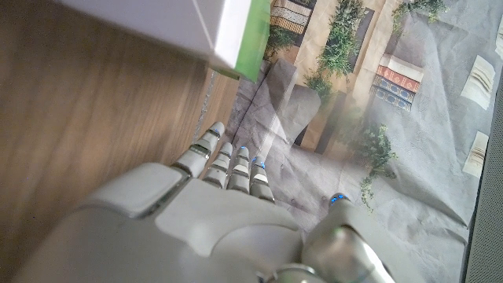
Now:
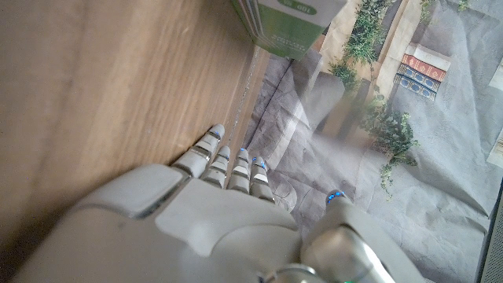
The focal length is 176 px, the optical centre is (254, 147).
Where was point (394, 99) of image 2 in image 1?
[371, 111]
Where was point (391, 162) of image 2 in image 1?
[370, 175]
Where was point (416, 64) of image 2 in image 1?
[390, 75]
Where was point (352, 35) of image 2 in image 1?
[327, 47]
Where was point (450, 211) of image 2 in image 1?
[431, 222]
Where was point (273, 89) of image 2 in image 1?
[248, 102]
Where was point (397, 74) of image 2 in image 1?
[372, 85]
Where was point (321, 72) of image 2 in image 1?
[296, 85]
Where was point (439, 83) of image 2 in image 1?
[414, 94]
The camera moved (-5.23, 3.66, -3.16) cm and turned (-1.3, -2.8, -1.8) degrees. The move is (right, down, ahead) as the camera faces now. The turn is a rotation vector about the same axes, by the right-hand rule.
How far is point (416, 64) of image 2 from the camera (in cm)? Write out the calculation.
Same point in image 1: (390, 75)
Lens distortion: small, but non-square pixels can throw off triangulation
Estimated depth ≈ 56.0 cm
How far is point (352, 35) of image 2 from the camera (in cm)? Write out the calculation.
Same point in image 1: (327, 47)
Lens distortion: small, but non-square pixels can throw off triangulation
Estimated depth ≈ 56.6 cm
